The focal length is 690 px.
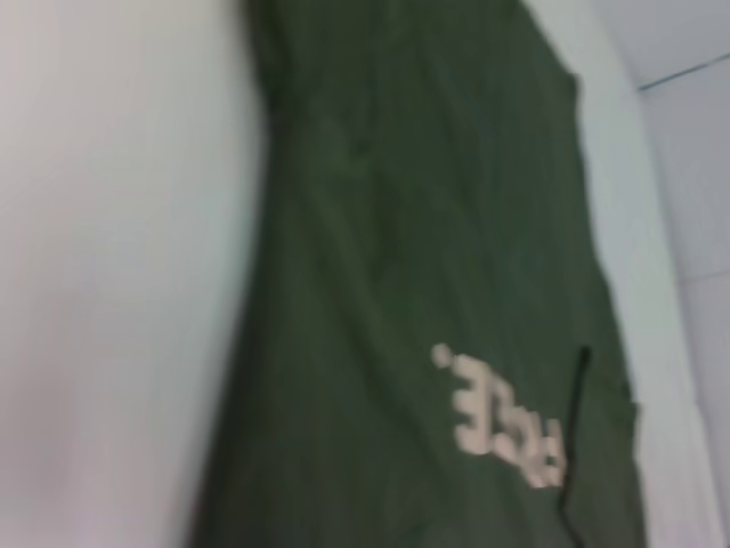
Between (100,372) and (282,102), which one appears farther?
(282,102)

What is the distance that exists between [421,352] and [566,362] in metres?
0.23

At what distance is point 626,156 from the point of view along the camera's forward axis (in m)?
0.99

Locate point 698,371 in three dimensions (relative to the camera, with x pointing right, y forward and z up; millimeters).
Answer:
(478, 985, -131)

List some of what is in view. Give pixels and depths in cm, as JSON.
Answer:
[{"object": "shirt", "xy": [423, 262], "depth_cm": 38.5}]

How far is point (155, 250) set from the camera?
0.23 m

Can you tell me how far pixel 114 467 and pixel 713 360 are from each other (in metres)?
0.97

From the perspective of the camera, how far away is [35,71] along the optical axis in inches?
8.42

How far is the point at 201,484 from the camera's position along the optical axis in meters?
0.22

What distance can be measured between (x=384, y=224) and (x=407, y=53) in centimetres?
14.9

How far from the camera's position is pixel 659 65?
1191mm

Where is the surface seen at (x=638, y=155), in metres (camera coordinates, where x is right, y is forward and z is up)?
(0.424, 1.059, 0.186)

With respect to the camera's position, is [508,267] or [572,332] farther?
[572,332]

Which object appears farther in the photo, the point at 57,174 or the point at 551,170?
the point at 551,170

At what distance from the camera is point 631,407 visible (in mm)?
601

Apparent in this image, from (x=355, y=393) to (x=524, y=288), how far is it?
0.25 m

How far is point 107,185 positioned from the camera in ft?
0.74

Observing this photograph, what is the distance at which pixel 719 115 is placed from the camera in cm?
114.4
